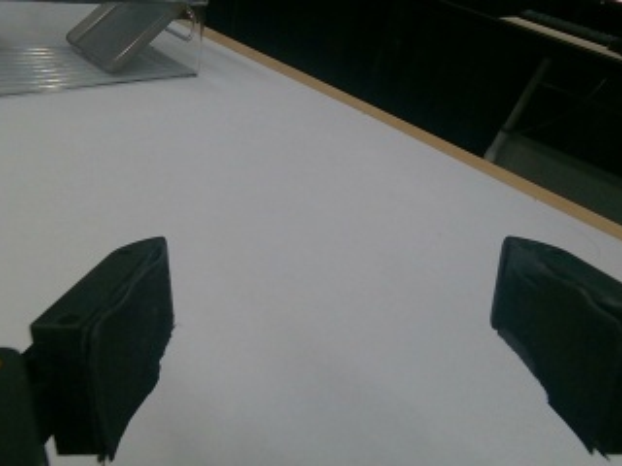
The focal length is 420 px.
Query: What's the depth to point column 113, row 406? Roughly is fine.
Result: Around 7 cm.
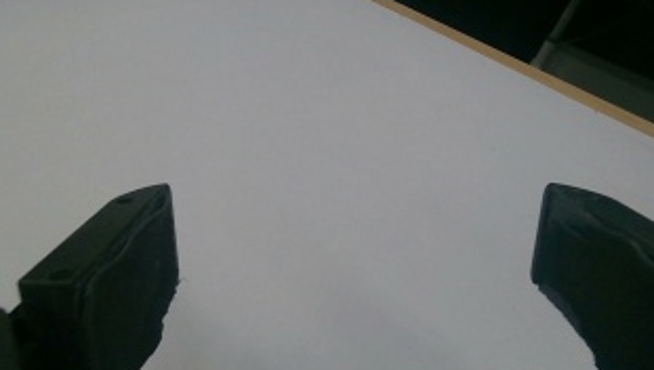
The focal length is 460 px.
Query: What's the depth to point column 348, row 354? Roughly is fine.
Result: Around 16 cm.
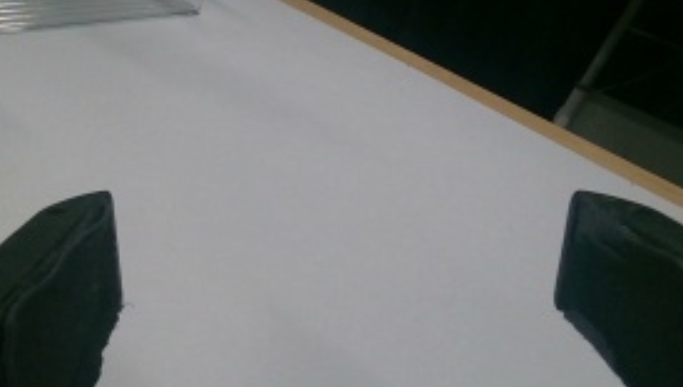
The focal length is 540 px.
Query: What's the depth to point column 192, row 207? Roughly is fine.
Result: Around 25 cm.
